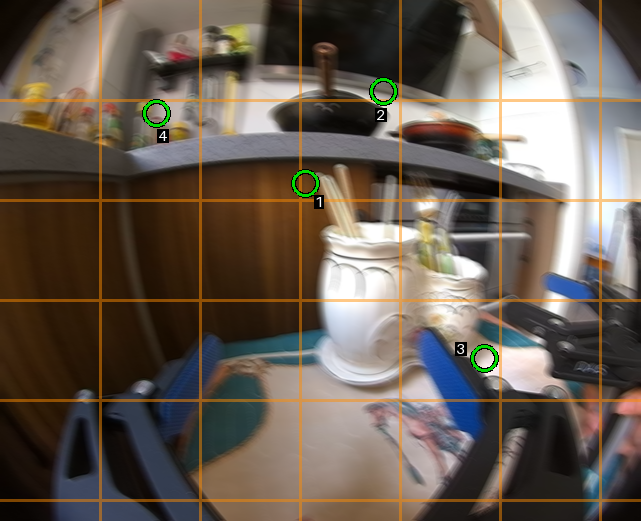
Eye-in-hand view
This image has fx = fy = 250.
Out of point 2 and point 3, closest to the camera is point 3.
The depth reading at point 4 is 706 millimeters.
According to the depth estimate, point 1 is 419 millimeters from the camera.
